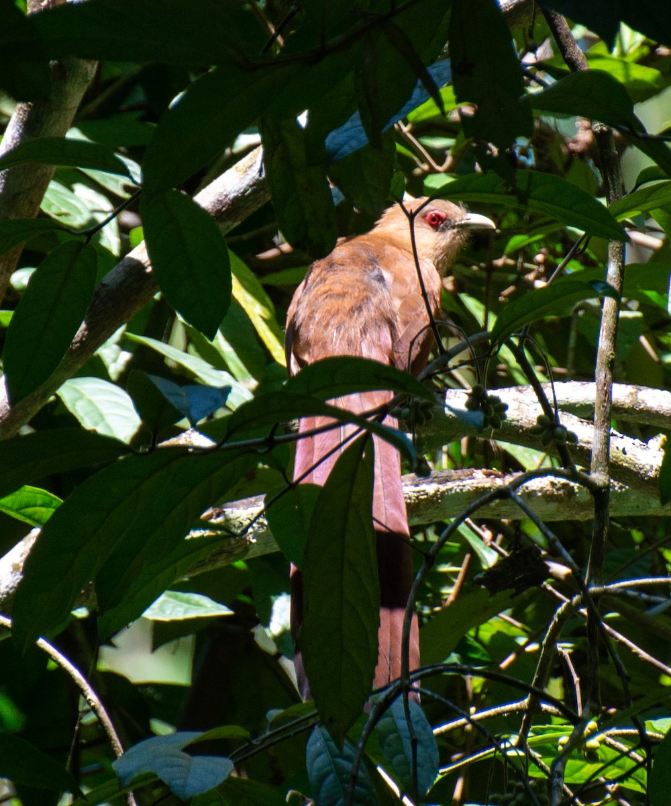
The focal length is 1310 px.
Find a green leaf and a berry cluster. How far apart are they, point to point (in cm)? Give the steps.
Green leaf: pixel (341, 592), depth ≈ 95.1 cm
Berry cluster: pixel (551, 431), depth ≈ 106.6 cm
Offset in the image plane ≈ 20.7 cm
Depth offset = 106.6 - 95.1 = 11.5 cm
Straight-line distance = √(offset in the image plane² + depth offset²) = √(20.7² + 11.5²) = 23.7 cm
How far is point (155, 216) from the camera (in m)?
1.03
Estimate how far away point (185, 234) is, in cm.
102.6
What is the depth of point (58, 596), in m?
0.96
